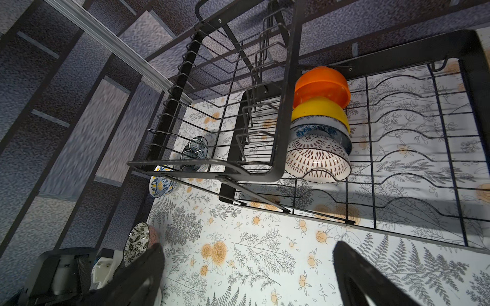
**Question:** What is the two-direction offset between the gripper axis and the orange bowl located at column 322, row 82? Measure in millimetres.
**Answer:** Right by 131 mm, up by 58 mm

**Question:** Are the gripper fingertips closer than 400 mm to the white lattice bowl located at column 317, row 158? (Y/N)
**Answer:** Y

**Question:** How far in front of the tool tip does the orange bowl located at column 322, row 82 sit along the gripper's axis, ignoring sideways offset? Measure in millimetres.
**Answer:** Roughly 266 mm

**Question:** The part-loaded dish rack located at column 397, row 190: how far in front of the fingers, along the direction the hand points? Measure in millimetres.
**Answer:** Roughly 162 mm

**Question:** Is the part-loaded dish rack located at column 397, row 190 right of the gripper or left of it?
**Answer:** Right

